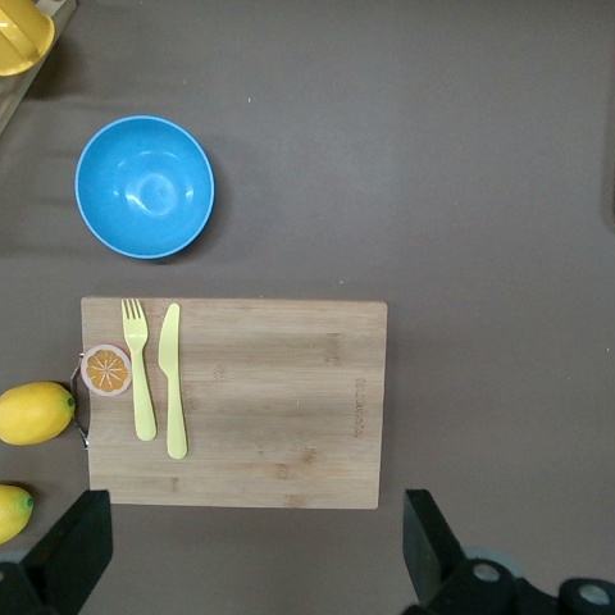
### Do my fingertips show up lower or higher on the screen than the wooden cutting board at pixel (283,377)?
Lower

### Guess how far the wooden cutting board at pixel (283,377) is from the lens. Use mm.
544

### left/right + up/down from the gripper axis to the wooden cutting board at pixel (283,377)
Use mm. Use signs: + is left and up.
[-3, -41]

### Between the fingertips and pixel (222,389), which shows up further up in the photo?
Pixel (222,389)

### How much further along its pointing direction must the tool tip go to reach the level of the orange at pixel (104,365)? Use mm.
373

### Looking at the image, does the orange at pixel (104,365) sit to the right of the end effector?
No

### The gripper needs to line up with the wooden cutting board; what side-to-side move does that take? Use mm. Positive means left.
-3

